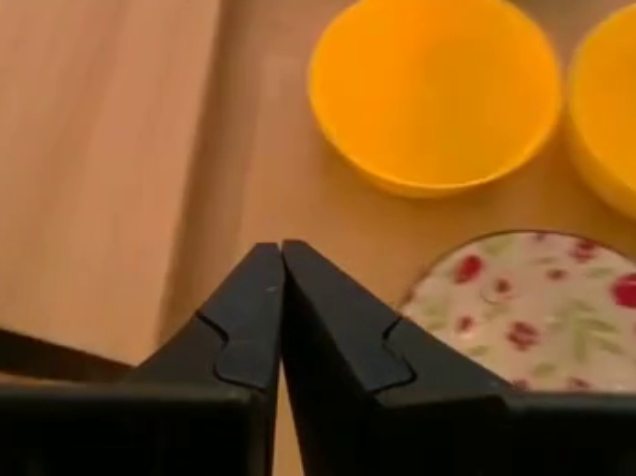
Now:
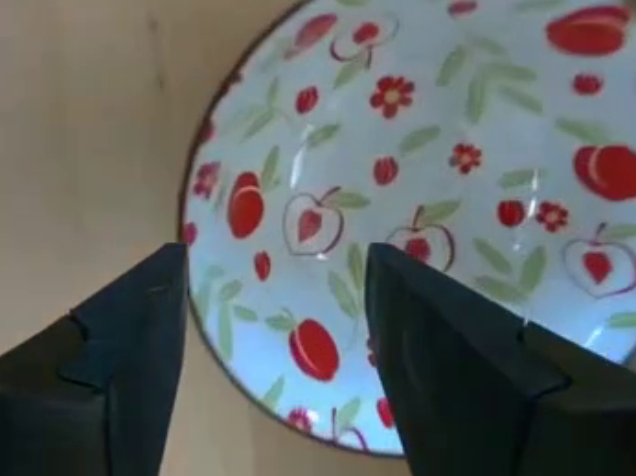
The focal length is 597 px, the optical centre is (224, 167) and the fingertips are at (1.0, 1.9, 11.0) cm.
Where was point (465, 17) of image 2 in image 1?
[561, 283]
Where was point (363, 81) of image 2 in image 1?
[503, 321]
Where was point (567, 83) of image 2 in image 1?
[632, 330]
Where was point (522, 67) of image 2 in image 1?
[604, 321]
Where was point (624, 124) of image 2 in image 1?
out of view
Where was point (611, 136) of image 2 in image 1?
out of view
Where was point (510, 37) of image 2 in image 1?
[590, 298]
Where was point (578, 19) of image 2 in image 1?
[624, 282]
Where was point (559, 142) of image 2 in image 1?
out of view
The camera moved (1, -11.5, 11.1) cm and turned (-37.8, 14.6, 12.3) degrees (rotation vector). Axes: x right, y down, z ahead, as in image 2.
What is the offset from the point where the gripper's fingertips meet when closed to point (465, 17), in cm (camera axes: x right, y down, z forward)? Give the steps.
Same point in image 1: (561, 283)
Lens distortion: small
With the camera's turn undone = (561, 283) rotated by (37.8, -14.6, -12.3) degrees = (381, -189)
Shift in y = -189 - 17 = -206 px
Pixels from centre = -189 - 167 = -356 px
Depth = (focal length × move down - pixels from centre × move ahead) / shift = (597 × (-11.5) - (-356) × 11.1) / (-206) = (-6865.5 - (-3951.6)) / (-206) = -2913.9 / (-206) = 14.1 cm
Right of the camera = (x - centre x) × depth / focal length = (465 - 224) × 14.1 / 597 = 5.7 cm
Down from the camera = (y - centre y) × depth / focal length = (17 - 167) × 14.1 / 597 = -3.5 cm
Offset = (right, down, depth) - fingertips = (5.7, -3.5, 14.1) - (1.0, 1.9, 11.0) = (4.7, -5.4, 3.1) cm
Would the fingertips close on that exact spot? no
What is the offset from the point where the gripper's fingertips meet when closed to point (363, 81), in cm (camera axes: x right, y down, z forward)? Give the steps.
Same point in image 1: (503, 321)
Lens distortion: small
With the camera's turn undone = (503, 321) rotated by (37.8, -14.6, -12.3) degrees = (327, -135)
Shift in y = -135 - 81 = -216 px
Pixels from centre = -135 - 167 = -302 px
Depth = (focal length × move down - pixels from centre × move ahead) / shift = (597 × (-11.5) - (-302) × 11.1) / (-216) = (-6865.5 - (-3352.2)) / (-216) = -3513.3 / (-216) = 16.3 cm
Right of the camera = (x - centre x) × depth / focal length = (363 - 224) × 16.3 / 597 = 3.8 cm
Down from the camera = (y - centre y) × depth / focal length = (81 - 167) × 16.3 / 597 = -2.3 cm
Offset = (right, down, depth) - fingertips = (3.8, -2.3, 16.3) - (1.0, 1.9, 11.0) = (2.8, -4.2, 5.3) cm
Would the fingertips close on that exact spot? no
